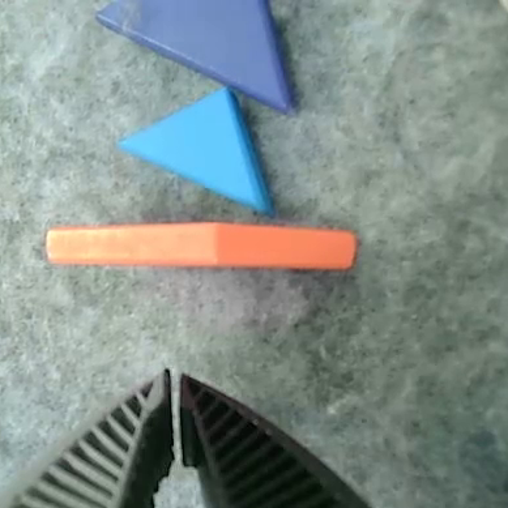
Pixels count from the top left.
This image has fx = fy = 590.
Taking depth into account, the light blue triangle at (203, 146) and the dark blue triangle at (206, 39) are 30mm apart.
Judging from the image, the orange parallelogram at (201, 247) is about 84mm long.
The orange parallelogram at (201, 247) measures 10mm across.
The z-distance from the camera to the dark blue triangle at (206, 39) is 166mm.
